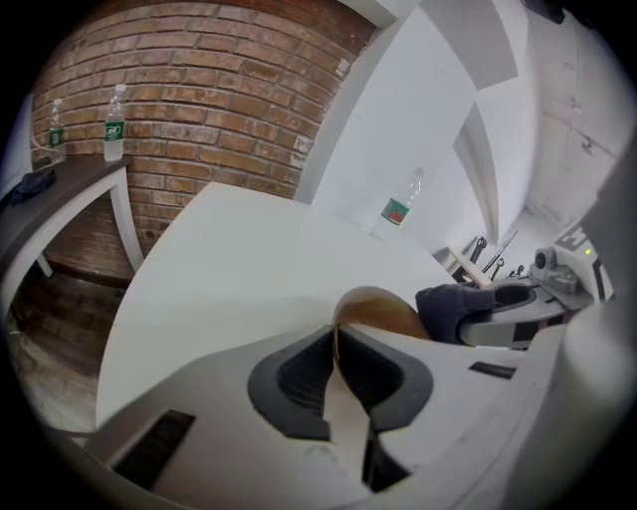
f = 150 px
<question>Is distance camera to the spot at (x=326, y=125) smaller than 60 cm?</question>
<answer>yes</answer>
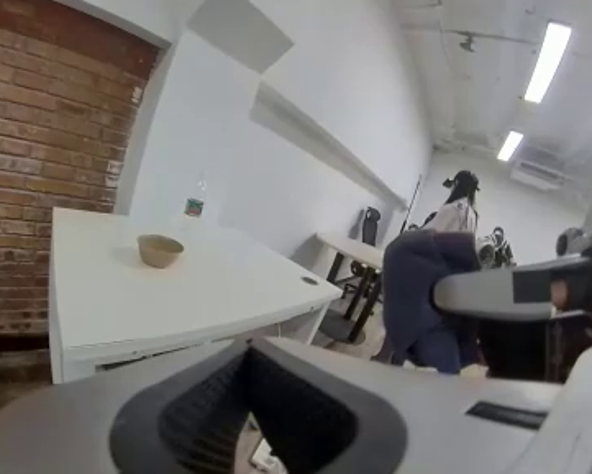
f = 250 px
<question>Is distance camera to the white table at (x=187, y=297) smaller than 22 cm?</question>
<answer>no</answer>
